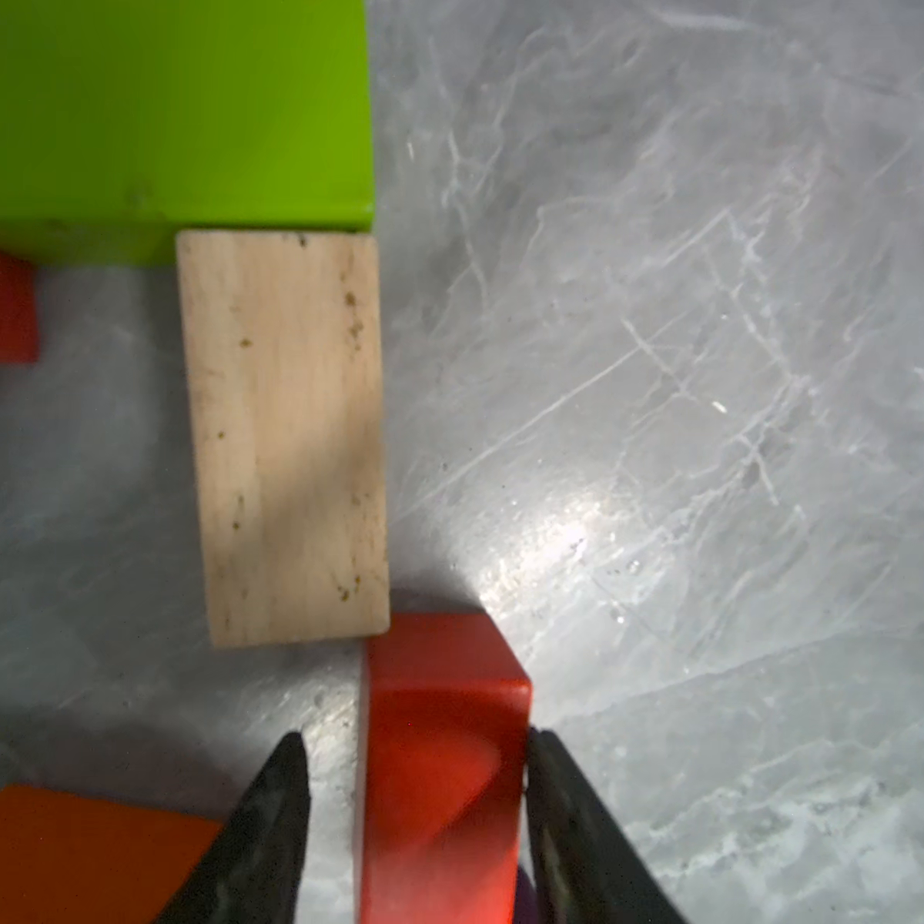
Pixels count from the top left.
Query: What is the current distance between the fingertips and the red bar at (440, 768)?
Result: It measures 1.0 cm.
